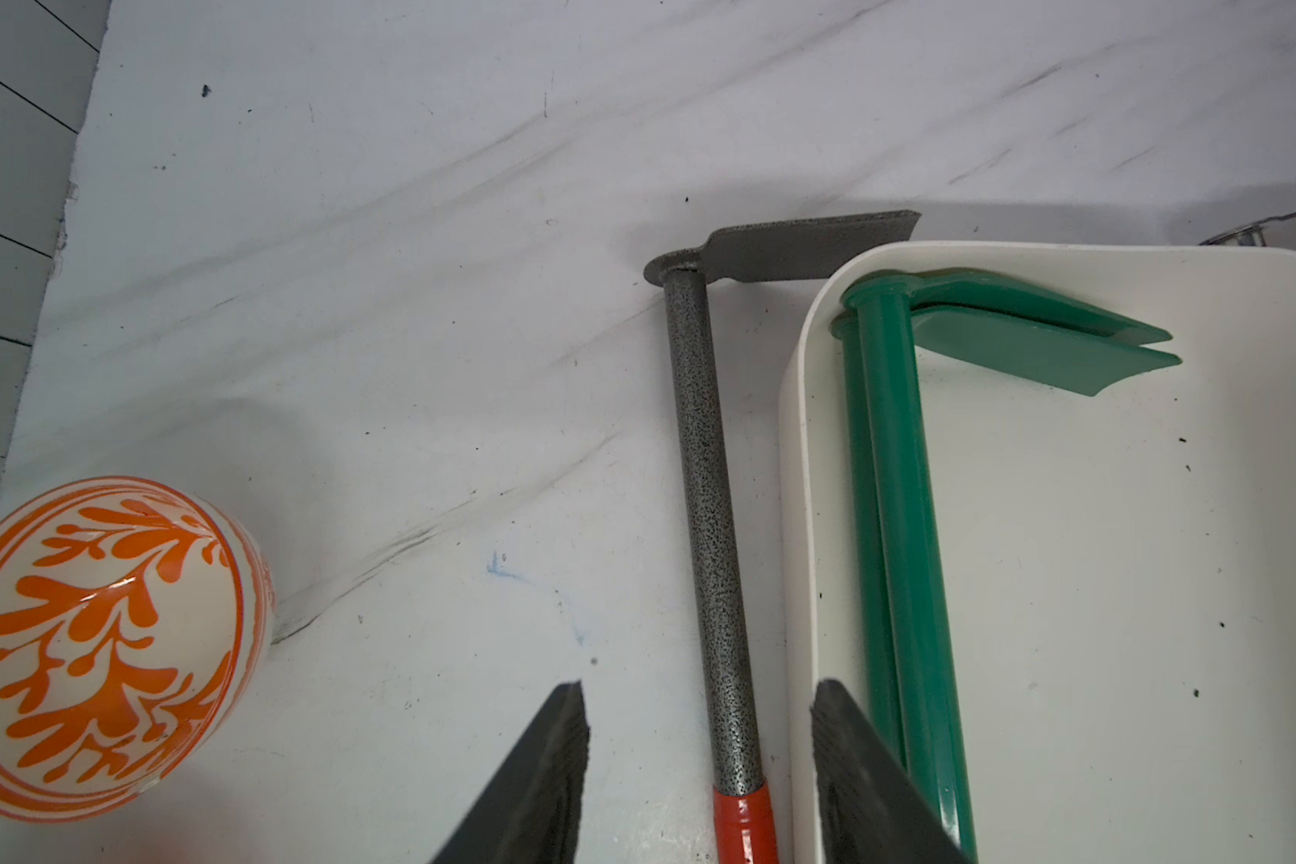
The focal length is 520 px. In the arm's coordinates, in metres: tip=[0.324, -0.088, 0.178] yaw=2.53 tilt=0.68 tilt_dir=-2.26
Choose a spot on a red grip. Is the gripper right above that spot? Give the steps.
Red grip: at (743, 814)
Where the gripper would land: (652, 593)
Error right in the picture ~ 0.039 m
Error up in the picture ~ -0.083 m
Picture right, in the arm's axes = (cos(yaw), sin(yaw)) = (cos(2.53), sin(2.53)) = (-0.819, 0.574)
Picture up, in the arm's axes = (-sin(yaw), cos(yaw)) = (-0.574, -0.819)
Move = error right * picture right + error up * picture up = 0.039 * (-0.819, 0.574) + (-0.083) * (-0.574, -0.819) = (0.016, 0.090) m
Goal = tip + move = (0.324, -0.088) + (0.016, 0.090) = (0.340, 0.002) m
Length of the move = sqrt(0.016**2 + 0.090**2) = 0.091 m
Lined up (within 0.02 m)? 0.091 >= 0.02, so no
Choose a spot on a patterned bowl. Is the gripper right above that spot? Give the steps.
Patterned bowl: at (108, 608)
Where the gripper would land: (652, 593)
Error right in the picture ~ -0.239 m
Error up in the picture ~ -0.001 m
Picture right, in the arm's axes = (cos(yaw), sin(yaw)) = (cos(2.53), sin(2.53)) = (-0.819, 0.574)
Picture up, in the arm's axes = (-sin(yaw), cos(yaw)) = (-0.574, -0.819)
Move = error right * picture right + error up * picture up = -0.239 * (-0.819, 0.574) + (-0.001) * (-0.574, -0.819) = (0.196, -0.136) m
Goal = tip + move = (0.324, -0.088) + (0.196, -0.136) = (0.520, -0.224) m
Length of the move = sqrt(0.196**2 + (-0.136)**2) = 0.239 m
Lined up (within 0.02 m)? 0.239 >= 0.02, so no
